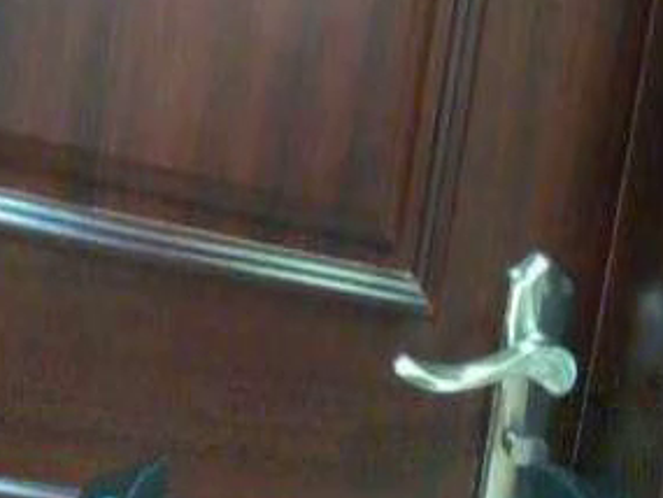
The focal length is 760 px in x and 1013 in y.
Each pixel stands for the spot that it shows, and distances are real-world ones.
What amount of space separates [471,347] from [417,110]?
12.9 cm

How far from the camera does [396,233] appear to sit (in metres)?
0.50

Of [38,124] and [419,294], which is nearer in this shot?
[38,124]

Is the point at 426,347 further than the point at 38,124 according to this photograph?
Yes

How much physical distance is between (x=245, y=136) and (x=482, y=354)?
199 millimetres

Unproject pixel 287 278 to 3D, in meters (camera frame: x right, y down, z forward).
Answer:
(-0.030, 0.014, 0.493)

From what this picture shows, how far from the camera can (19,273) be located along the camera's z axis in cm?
46.3

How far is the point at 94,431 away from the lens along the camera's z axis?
19.16 inches

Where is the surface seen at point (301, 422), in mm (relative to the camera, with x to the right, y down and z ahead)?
(-22, 87, 509)

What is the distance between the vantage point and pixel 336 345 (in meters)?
0.50

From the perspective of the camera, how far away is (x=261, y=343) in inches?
19.53

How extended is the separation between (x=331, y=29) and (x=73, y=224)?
7.29 inches

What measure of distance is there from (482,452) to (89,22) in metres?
0.34

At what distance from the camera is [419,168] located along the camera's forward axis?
19.59 inches

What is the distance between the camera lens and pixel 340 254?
500mm

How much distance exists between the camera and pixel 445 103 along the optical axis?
1.615ft

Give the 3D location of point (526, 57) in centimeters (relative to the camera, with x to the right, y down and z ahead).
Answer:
(12.6, -9.4, 49.4)

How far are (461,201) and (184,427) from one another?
0.702ft

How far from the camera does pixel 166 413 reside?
493 mm

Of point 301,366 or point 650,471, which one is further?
point 301,366

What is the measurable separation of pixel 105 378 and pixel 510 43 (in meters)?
0.31
